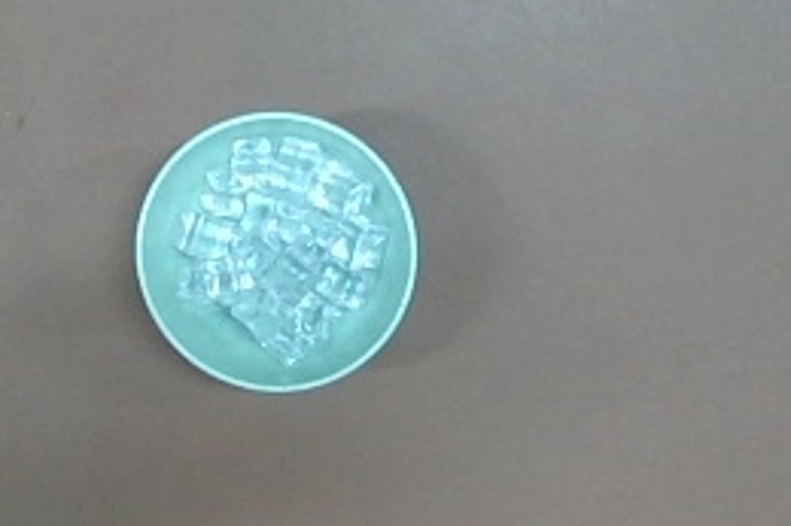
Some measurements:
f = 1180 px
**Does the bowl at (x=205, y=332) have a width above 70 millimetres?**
Yes

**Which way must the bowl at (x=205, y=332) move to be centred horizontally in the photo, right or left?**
right

